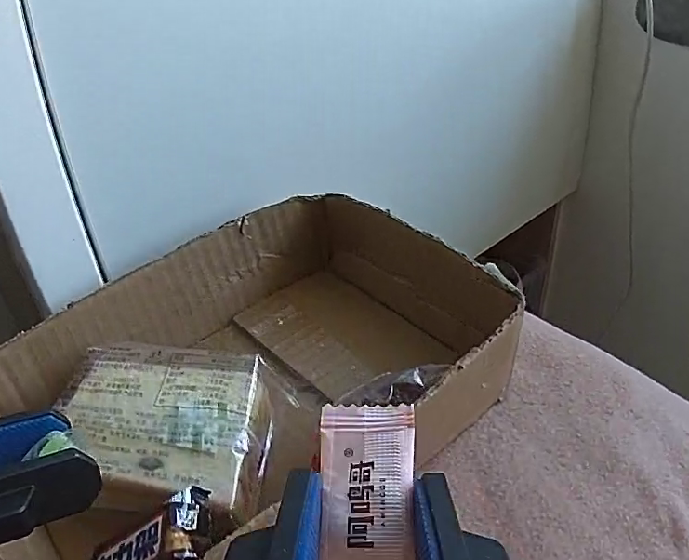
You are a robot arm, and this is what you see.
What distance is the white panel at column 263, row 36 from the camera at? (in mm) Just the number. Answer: 334
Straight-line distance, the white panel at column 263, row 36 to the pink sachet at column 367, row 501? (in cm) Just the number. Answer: 30.1
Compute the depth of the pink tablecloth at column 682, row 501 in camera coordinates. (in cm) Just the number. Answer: 22.8
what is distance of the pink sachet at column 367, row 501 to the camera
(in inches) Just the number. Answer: 4.5
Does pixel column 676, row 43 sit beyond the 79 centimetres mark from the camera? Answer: no
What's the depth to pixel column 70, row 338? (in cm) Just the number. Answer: 28.8
